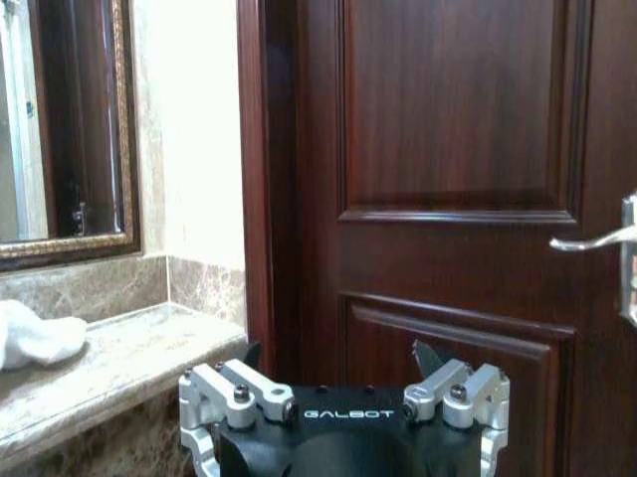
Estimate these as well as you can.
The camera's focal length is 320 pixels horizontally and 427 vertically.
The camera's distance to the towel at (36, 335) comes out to 23 inches.
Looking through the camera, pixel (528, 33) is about 20 inches away.
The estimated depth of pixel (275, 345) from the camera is 31 inches.
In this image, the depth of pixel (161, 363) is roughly 26 inches.
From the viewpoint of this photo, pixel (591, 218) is 19 inches away.
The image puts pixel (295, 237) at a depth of 32 inches.
